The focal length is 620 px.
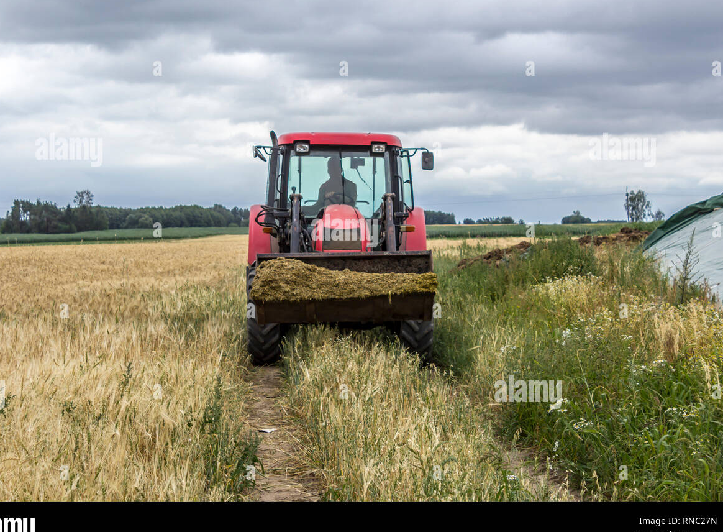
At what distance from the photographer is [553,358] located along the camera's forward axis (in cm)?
553

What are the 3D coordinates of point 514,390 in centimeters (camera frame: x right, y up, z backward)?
(132, -107, -540)

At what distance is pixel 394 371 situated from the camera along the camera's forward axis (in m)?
5.76

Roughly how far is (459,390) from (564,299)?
2.62 m

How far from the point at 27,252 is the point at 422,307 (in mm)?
29363

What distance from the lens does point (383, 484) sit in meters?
3.37

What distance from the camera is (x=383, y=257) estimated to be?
22.0 feet

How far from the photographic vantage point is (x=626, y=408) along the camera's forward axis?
180 inches

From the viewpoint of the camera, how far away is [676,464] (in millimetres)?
4006

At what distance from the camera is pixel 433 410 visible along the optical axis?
464 cm

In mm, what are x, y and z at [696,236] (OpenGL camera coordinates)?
(5980, 529, -11240)

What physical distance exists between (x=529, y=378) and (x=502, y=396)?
310mm

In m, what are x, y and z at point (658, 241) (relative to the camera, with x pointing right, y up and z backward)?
(5.91, 0.49, -12.54)

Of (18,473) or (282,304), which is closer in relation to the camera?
(18,473)

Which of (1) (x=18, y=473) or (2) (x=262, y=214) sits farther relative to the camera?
(2) (x=262, y=214)

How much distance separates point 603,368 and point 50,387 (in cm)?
441

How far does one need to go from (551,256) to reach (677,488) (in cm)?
765

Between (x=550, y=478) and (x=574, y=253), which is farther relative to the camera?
(x=574, y=253)

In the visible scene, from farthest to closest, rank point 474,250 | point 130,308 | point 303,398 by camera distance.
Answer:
point 474,250 → point 130,308 → point 303,398

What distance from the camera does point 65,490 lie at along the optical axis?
3.10 m

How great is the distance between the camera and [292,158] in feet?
27.3

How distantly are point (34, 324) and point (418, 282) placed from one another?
556cm
